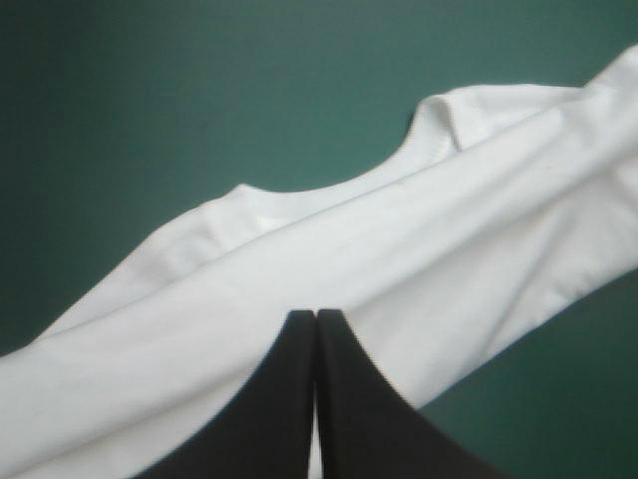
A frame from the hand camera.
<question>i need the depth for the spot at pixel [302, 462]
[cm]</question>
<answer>6.2 cm</answer>
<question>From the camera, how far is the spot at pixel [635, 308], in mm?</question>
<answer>302 mm</answer>
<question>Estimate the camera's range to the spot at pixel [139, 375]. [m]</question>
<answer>0.225 m</answer>
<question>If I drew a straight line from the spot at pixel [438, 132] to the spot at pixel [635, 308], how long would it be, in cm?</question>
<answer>16.1 cm</answer>
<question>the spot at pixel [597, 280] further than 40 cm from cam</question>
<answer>No</answer>
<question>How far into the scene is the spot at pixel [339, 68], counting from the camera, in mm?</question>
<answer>313 mm</answer>
